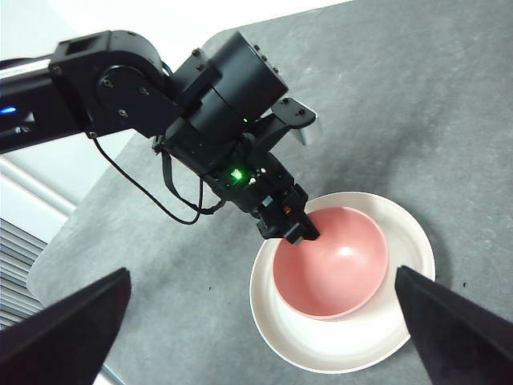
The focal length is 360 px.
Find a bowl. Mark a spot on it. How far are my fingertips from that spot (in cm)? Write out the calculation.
Where the fingertips would meet: pixel (265, 278), depth ≈ 12.3 cm
Bowl: pixel (329, 273), depth ≈ 40.4 cm
Ahead = object depth - fingertip depth = 40.4 - 12.3 = 28.1 cm
Right of the fingertips ≈ 7.3 cm
Down from the fingertips ≈ 6.2 cm
Straight-line distance = √(ahead² + right² + down²) = √(28.1² + 7.3² + 6.2²) = 29.7 cm
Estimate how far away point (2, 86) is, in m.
0.240
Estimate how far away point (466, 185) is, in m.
0.392
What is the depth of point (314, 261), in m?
0.413
